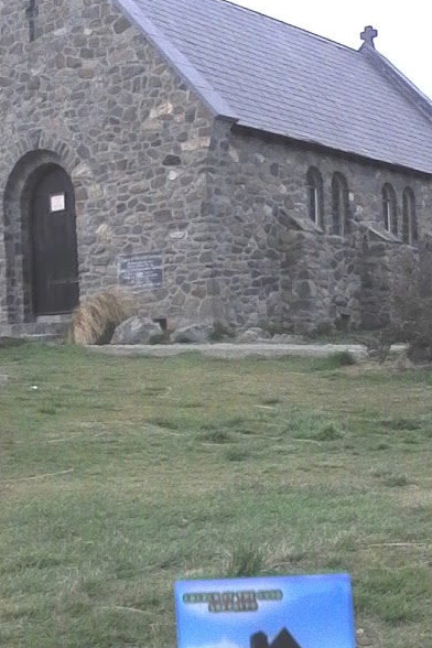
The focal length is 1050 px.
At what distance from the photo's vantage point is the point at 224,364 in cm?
1234

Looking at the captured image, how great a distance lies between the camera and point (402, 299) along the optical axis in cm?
1134

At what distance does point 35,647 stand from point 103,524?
5.05ft

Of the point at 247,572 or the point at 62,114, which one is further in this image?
the point at 62,114

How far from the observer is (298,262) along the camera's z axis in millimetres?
17890

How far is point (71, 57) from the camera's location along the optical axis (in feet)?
61.5

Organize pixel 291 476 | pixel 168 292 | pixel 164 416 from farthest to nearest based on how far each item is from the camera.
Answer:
1. pixel 168 292
2. pixel 164 416
3. pixel 291 476

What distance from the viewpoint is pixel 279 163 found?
59.8ft

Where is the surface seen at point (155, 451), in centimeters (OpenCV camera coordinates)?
(-41, 86, 703)

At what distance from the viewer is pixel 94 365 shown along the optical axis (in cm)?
1190

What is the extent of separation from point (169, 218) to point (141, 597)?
45.5ft

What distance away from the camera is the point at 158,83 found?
17499 millimetres

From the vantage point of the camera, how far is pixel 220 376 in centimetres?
1098

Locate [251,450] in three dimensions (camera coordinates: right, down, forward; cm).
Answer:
(24, 86, 709)

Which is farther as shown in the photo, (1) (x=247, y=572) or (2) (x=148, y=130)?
(2) (x=148, y=130)

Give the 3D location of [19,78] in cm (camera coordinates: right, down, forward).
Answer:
(-367, -456, 1962)

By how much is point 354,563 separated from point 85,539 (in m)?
1.22

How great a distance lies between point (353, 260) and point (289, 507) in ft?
47.1

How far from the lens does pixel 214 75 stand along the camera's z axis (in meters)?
18.6

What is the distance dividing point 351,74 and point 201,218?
1046cm

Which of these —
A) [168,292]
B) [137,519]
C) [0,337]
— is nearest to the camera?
[137,519]

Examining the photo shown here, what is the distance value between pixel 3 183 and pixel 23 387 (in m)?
11.0

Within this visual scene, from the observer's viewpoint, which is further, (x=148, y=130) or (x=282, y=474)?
(x=148, y=130)
